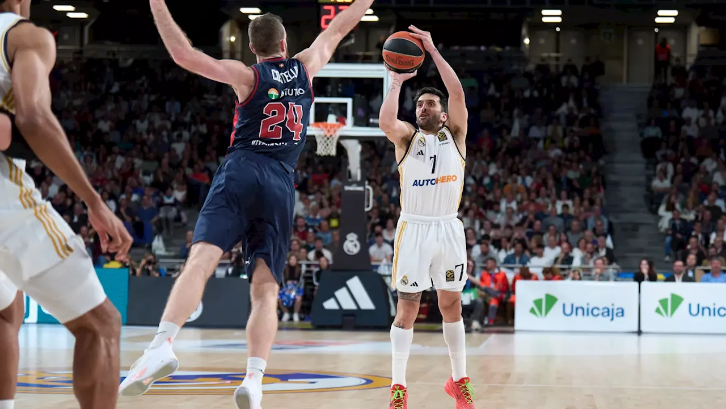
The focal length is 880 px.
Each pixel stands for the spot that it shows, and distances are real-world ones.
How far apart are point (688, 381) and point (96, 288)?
6929 millimetres

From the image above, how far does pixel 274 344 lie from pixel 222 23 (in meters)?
18.8

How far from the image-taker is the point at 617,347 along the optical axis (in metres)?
13.0

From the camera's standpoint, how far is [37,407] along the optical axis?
251 inches

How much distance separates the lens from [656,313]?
1639 centimetres

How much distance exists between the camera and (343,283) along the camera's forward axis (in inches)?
618

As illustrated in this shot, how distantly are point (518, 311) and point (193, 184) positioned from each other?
1008cm

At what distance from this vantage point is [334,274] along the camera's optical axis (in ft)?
51.5

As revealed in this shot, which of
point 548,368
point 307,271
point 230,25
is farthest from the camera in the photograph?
point 230,25

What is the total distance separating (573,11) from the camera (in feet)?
90.3

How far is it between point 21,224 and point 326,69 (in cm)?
1201

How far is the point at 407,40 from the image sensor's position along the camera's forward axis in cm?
682

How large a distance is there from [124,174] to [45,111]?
2080cm

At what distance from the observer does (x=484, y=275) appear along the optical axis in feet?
56.2

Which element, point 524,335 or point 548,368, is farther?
point 524,335

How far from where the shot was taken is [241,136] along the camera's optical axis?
5234mm

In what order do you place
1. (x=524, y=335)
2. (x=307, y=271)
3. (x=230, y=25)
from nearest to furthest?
(x=524, y=335)
(x=307, y=271)
(x=230, y=25)

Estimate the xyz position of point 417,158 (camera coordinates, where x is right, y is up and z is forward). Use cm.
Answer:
(41, 35, 668)

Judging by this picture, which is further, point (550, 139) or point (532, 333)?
point (550, 139)

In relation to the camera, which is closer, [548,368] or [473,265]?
[548,368]

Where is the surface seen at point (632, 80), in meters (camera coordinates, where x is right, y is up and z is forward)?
(8.82, 4.04, 28.95)

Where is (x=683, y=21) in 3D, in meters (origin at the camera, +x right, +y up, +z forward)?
(10.33, 5.90, 28.52)

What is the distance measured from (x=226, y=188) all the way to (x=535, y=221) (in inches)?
608
